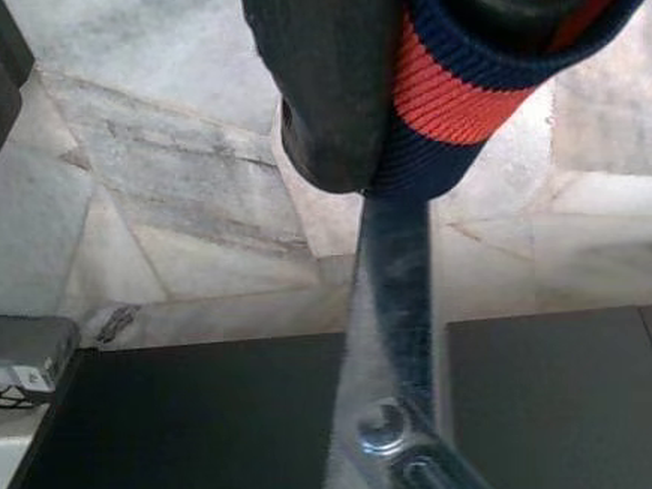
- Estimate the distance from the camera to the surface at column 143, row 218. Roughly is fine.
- ~949 millimeters
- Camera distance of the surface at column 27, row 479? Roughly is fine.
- ~711 millimeters
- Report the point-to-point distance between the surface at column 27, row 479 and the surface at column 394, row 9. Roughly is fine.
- ~789 millimeters
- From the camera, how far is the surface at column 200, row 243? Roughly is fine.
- ~972 millimeters
